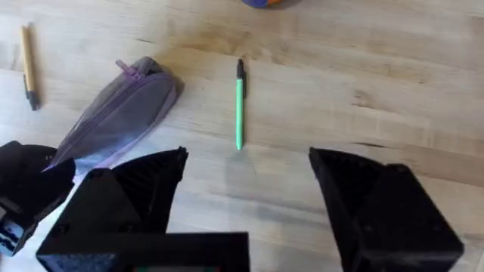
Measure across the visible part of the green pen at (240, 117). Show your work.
Actual size ≈ 14.7 cm
Endpoints: (240, 149), (241, 59)
Size in pixels = √((241 − 240)² + (149 − 59)²) = 90 px
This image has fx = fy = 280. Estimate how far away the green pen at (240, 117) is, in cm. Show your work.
Distance = focal length × actual size / size in pixels = 280 × 14.7 / 90 = 45.7 cm
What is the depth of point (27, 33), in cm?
46.9
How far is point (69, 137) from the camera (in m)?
0.353
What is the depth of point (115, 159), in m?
0.428
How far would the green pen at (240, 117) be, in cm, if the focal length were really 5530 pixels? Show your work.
Distance = focal length × actual size / size in pixels = 5530 × 14.7 / 90 = 903.2 cm
